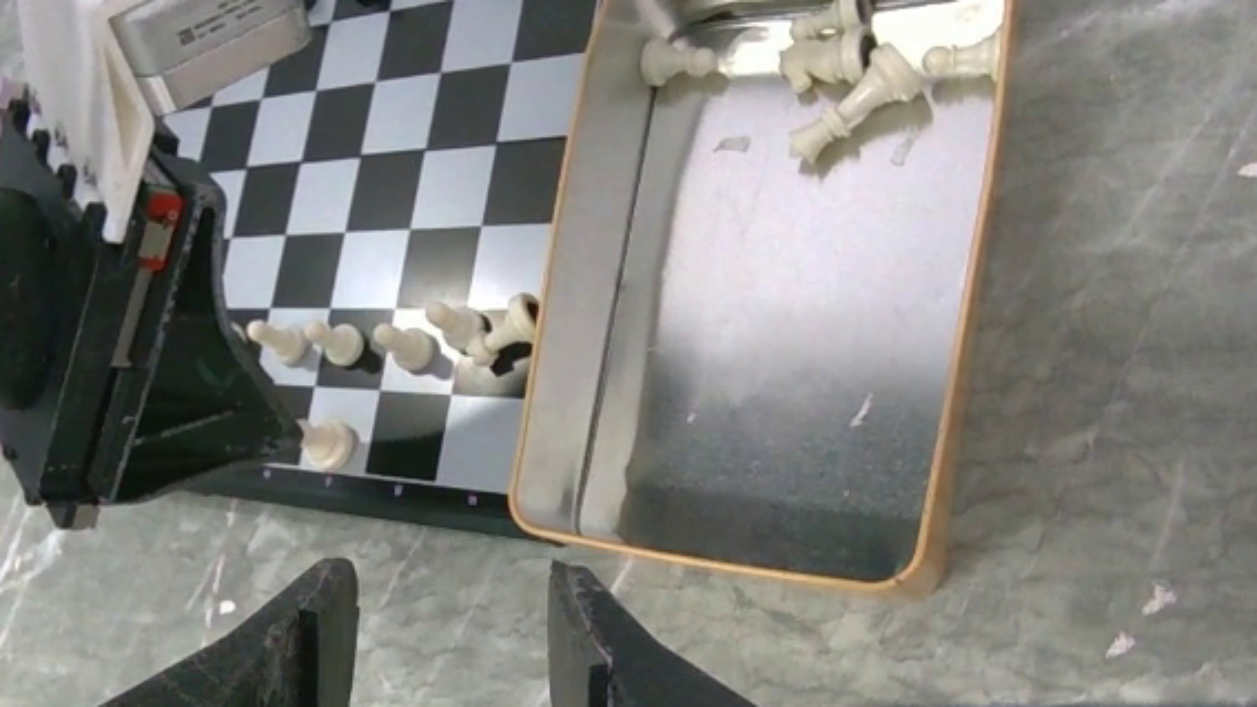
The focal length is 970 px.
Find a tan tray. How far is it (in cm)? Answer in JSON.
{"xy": [748, 380], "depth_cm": 30.5}
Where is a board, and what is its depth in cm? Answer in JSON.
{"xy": [375, 149], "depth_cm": 38.4}
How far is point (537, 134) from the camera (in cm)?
34.7
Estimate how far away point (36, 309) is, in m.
0.229
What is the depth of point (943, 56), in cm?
28.0
